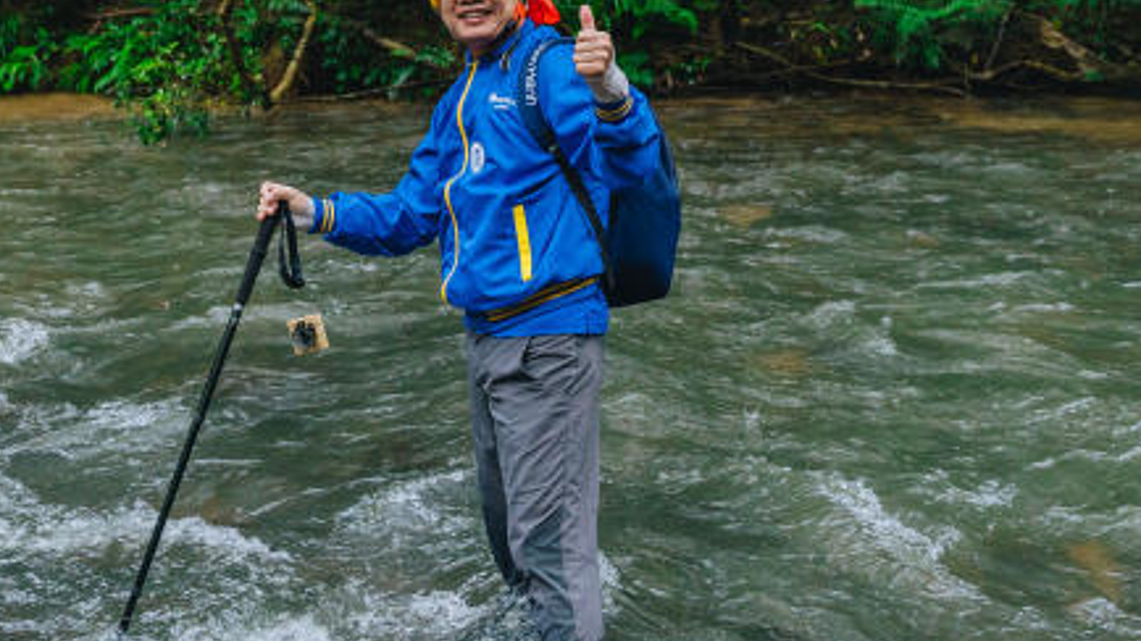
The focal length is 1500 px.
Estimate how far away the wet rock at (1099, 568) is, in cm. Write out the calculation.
Edges: (1076, 542), (1122, 602)
Actual size ≈ 25.2 cm
Size in pixels = √((1122 − 1076)² + (602 − 542)²) = 76 px
Distance = focal length × actual size ÷ size in pixels = 1500 × 25.2 ÷ 76 = 497.4 cm
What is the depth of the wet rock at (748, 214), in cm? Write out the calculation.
Edges: (718, 214), (771, 214)
Actual size ≈ 35.6 cm
Size in pixels = 771 − 718 = 53 px
Distance = focal length × actual size ÷ size in pixels = 1500 × 35.6 ÷ 53 = 1007.5 cm
